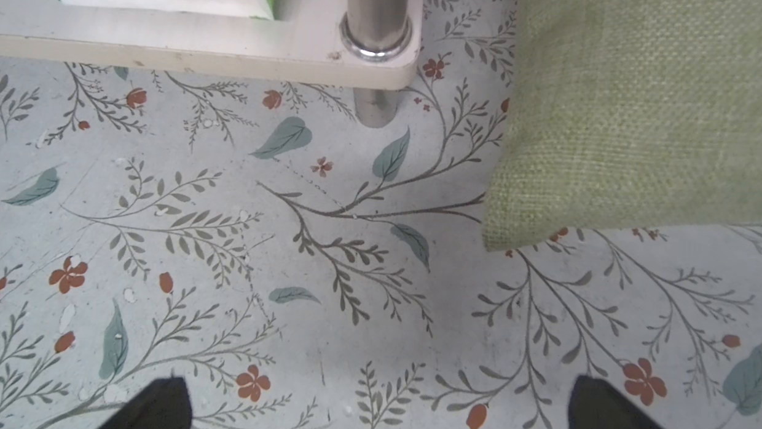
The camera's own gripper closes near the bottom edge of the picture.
Sideways distance, fingertips to the pale green fabric pillow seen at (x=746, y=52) (meters)? Leave out the unit. Positive means left.
-0.113
After a 0.029 m push forward along its pointing axis, is the end effector still shy of the pale green fabric pillow?
yes
